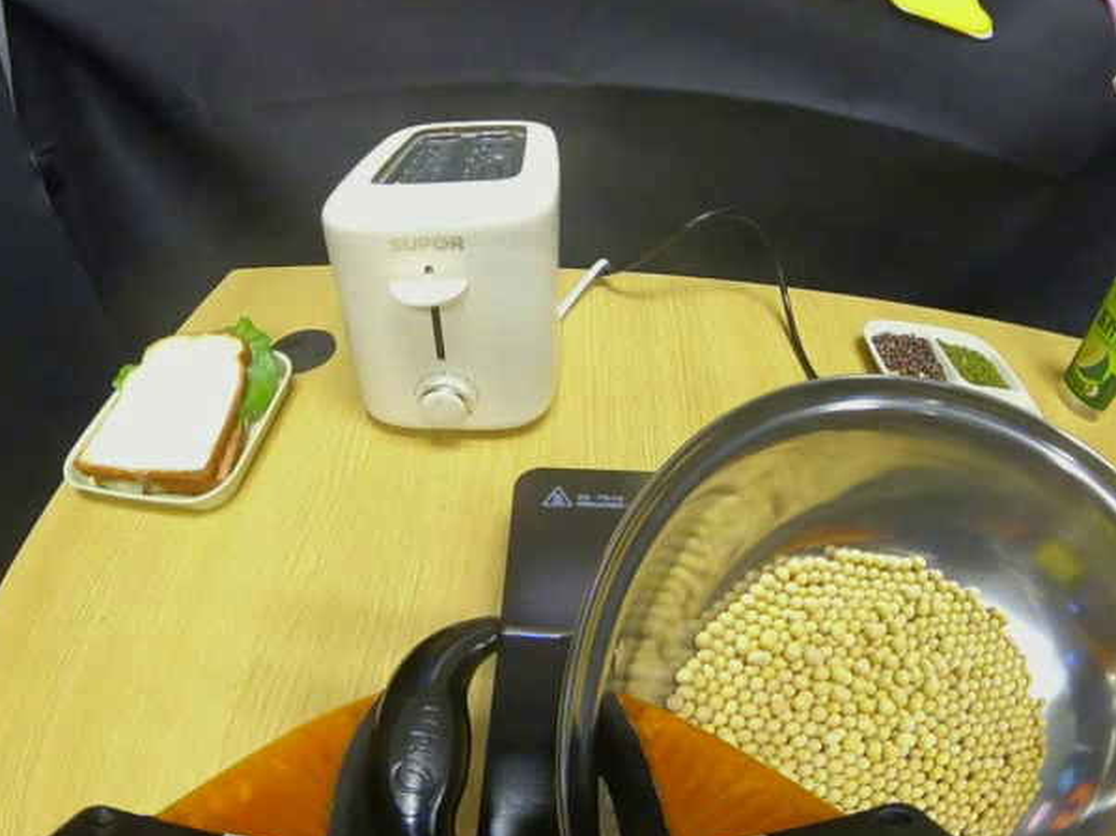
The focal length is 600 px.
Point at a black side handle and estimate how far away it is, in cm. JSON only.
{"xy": [424, 713], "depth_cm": 11.9}
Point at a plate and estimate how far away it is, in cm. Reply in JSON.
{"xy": [77, 480], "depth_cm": 29.9}
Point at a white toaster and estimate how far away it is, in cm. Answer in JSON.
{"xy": [441, 213], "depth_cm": 25.4}
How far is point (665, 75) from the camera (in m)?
0.417
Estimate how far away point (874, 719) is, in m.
0.163
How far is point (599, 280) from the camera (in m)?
0.501
